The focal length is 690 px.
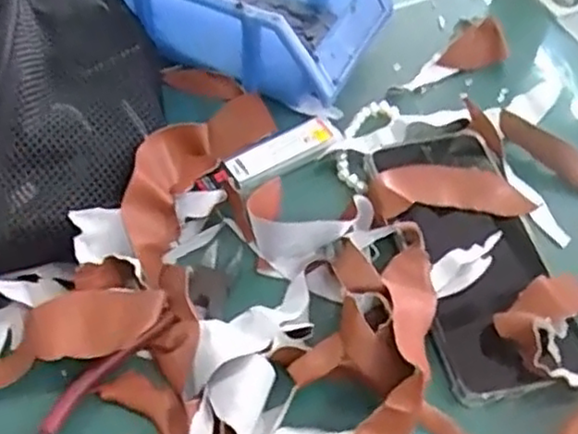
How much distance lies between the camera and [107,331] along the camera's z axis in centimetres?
35.6

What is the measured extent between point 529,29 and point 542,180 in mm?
195

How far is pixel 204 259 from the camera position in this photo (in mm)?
402

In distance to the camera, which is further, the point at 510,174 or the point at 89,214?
the point at 510,174

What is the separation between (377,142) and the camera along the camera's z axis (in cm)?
45.9

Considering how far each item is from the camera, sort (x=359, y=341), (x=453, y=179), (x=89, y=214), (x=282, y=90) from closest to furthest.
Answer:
(x=359, y=341), (x=89, y=214), (x=453, y=179), (x=282, y=90)

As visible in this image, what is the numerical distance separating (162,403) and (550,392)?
0.20 meters

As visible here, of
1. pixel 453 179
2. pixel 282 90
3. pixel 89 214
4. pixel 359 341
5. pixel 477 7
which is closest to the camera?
pixel 359 341

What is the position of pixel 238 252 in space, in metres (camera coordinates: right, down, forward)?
(-0.030, 0.021, 0.407)

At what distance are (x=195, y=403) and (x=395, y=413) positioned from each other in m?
0.10

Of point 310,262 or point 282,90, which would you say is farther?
point 282,90

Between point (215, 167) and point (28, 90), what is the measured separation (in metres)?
0.12

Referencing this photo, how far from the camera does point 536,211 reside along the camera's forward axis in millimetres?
427

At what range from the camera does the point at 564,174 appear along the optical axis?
1.523 feet

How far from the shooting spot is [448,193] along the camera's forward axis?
1.400ft

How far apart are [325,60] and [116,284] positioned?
201 mm

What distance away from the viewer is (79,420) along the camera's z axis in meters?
0.35

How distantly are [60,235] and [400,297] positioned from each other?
19.1 centimetres

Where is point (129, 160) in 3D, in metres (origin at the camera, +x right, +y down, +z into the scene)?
(-0.095, -0.034, 0.405)

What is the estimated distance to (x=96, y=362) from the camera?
0.35 metres

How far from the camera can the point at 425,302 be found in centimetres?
37.9

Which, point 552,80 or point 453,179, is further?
point 552,80

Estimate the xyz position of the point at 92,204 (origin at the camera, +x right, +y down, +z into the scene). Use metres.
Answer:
(-0.114, -0.007, 0.394)
